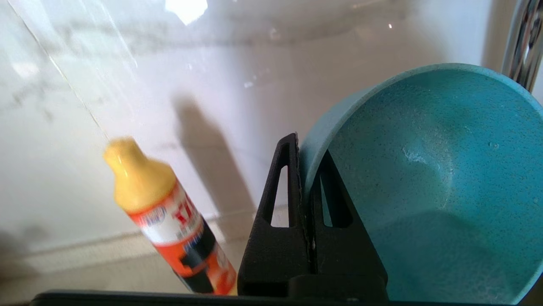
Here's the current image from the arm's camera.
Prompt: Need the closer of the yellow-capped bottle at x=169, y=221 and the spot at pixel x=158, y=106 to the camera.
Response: The yellow-capped bottle at x=169, y=221.

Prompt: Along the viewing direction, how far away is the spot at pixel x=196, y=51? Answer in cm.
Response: Around 30.1 cm.

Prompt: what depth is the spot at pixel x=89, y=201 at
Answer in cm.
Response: Around 41.2 cm.

